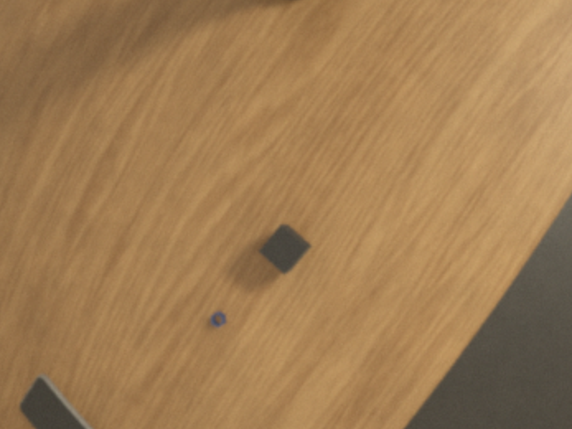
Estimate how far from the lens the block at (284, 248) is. 40.3 cm
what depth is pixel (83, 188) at 47.7 cm
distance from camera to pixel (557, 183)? 38.3 cm
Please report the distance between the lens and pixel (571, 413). 96.8 cm
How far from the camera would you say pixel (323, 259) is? 42.6 cm
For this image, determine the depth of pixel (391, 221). 41.4 cm
